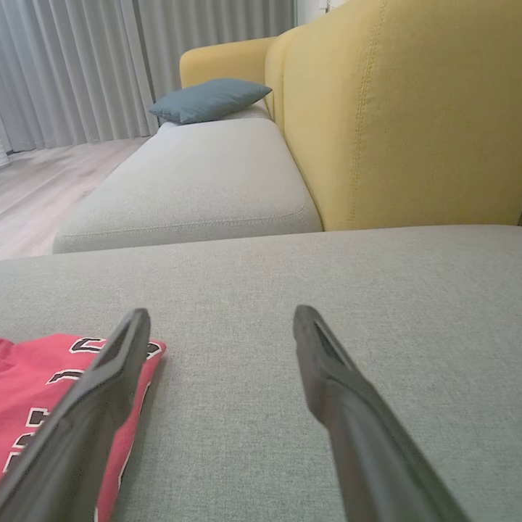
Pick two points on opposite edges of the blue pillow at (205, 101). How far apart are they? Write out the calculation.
Physical span ~ 53.3 cm
Edge pixels: (158, 116), (262, 85)
Span in pixels = sqrt((262 - 158)**2 + (116 - 85)**2) = 109 px
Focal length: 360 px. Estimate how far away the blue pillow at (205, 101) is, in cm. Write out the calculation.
Distance = focal length * physical span / span in pixels = 360 * 53.3 / 109 = 176.0 cm
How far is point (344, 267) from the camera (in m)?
0.401
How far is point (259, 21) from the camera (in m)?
3.148
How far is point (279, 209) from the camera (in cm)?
69.0
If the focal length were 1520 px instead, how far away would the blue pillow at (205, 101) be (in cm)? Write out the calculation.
Distance = focal length * physical span / span in pixels = 1520 * 53.3 / 109 = 743.3 cm
